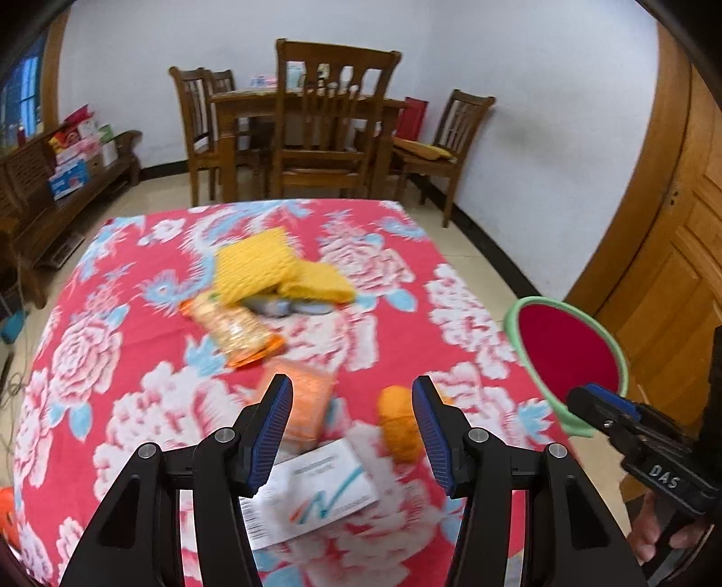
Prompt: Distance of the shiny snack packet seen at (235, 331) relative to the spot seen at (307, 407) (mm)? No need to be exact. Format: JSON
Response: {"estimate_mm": 103}

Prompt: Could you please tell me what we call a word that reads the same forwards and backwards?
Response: A palindrome.

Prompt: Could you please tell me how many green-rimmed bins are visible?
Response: There is one green-rimmed bin.

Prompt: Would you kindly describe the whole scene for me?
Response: A table with a bright floral cloth fills the foreground, holding a few items such as a shiny packet, a white box and something yellow and textured. Black gripper fingers reach in from the bottom of the view. Behind it are a wooden dining table with chairs, a wooden bench on the left and a wooden door on the right.

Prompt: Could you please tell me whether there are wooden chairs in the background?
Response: Yes, there are.

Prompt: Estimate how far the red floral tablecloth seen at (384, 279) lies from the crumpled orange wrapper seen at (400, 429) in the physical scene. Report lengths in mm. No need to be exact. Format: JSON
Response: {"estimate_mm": 195}

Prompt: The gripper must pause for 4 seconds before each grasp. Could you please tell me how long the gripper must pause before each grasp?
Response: The gripper must pause for 4 seconds before each grasp.

